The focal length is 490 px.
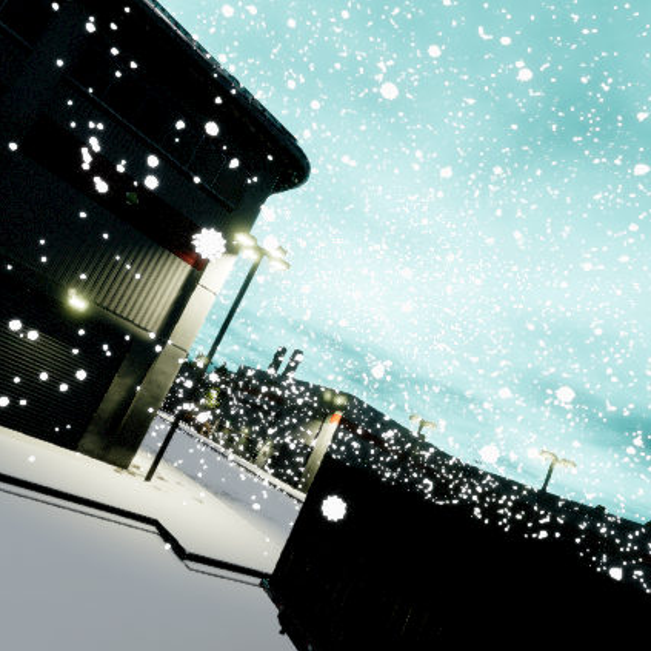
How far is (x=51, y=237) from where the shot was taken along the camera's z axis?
15693 millimetres

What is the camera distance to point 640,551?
46433 mm

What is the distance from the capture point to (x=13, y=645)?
17.6 feet

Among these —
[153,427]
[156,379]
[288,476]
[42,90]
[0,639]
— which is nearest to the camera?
[0,639]

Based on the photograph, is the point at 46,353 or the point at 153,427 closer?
the point at 46,353

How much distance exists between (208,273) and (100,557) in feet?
38.9

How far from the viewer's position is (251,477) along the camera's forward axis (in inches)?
1603

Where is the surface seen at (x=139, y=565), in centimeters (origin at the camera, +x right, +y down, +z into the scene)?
(-390, 501, 969)

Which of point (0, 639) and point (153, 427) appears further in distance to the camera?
point (153, 427)

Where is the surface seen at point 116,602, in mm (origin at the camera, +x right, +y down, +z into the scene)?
(-3487, 4600, 7642)

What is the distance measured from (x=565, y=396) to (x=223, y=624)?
7877 millimetres

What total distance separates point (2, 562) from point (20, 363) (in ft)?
33.1

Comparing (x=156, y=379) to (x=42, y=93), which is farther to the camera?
(x=156, y=379)

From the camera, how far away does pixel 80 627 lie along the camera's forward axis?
644 cm

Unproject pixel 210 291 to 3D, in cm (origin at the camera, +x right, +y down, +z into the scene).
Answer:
(-460, -126, 1912)

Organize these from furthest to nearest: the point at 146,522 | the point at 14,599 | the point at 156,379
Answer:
the point at 156,379 > the point at 146,522 > the point at 14,599

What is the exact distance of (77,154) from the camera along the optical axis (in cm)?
1609

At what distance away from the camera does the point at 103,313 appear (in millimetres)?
16817

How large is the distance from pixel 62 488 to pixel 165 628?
5399mm

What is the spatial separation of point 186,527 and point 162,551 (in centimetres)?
225

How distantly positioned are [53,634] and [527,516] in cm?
4519

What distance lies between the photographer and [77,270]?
16230mm

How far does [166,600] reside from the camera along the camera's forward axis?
8.64 meters
